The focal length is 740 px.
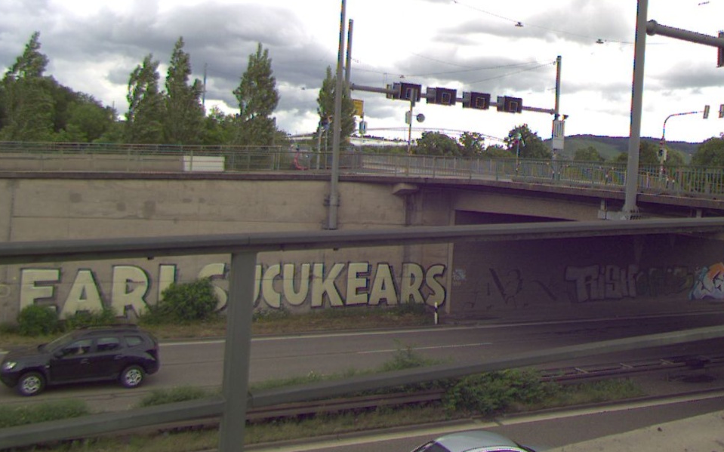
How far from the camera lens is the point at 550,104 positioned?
61.5m

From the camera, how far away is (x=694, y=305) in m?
41.9

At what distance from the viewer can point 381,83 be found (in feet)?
181

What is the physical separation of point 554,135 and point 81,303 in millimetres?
41982

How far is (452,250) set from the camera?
3839 cm

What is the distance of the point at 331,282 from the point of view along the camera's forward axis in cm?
3629

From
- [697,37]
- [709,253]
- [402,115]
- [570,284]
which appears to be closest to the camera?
[697,37]

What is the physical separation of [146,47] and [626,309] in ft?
100

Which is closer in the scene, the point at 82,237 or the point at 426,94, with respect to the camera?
the point at 82,237

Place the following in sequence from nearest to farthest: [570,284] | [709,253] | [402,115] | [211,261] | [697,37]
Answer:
[697,37] < [211,261] < [402,115] < [570,284] < [709,253]

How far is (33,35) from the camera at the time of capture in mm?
42051

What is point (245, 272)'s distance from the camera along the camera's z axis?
34.7m

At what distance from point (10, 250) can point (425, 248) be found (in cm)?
1813

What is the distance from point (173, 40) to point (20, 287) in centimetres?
2365

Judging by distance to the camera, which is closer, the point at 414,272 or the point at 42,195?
the point at 42,195

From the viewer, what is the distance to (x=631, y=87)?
23.7m

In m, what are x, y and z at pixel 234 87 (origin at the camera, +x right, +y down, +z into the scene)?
(-7.65, -8.15, 46.03)

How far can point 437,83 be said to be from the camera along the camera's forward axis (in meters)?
56.7

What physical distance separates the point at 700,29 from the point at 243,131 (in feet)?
92.8

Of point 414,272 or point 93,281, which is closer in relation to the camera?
point 93,281

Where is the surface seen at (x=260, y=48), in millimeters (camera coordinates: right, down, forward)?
(-6072, -10298, 45421)

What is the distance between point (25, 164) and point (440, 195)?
1861cm

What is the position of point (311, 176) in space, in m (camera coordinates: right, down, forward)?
(-2.30, -2.26, 35.54)
